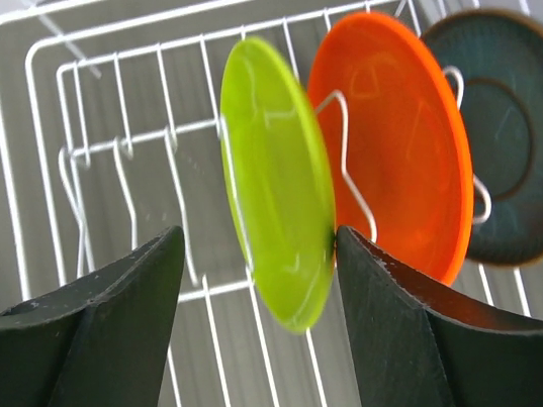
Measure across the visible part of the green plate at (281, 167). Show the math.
Physical span: about 13.6 cm
Edges: (254, 37), (312, 325)
Span in the image = sqrt((312 - 254)^2 + (325 - 37)^2) = 294 px
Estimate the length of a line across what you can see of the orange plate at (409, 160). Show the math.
Physical span: about 11.9 cm
Edges: (344, 17), (461, 265)
Span in the image = sqrt((461 - 344)^2 + (265 - 17)^2) = 274 px
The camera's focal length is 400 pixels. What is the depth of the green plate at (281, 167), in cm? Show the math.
Distance from the camera = focal length * physical span / span in the image = 400 * 13.6 / 294 = 18.5 cm
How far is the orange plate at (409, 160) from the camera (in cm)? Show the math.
Distance from the camera = focal length * physical span / span in the image = 400 * 11.9 / 274 = 17.4 cm
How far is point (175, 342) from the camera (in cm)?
27.2
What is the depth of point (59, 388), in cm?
6.0
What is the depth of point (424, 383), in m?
0.068
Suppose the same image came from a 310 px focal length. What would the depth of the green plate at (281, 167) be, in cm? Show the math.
Distance from the camera = focal length * physical span / span in the image = 310 * 13.6 / 294 = 14.3 cm
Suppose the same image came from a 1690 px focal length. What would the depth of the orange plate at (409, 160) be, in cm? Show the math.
Distance from the camera = focal length * physical span / span in the image = 1690 * 11.9 / 274 = 73.4 cm
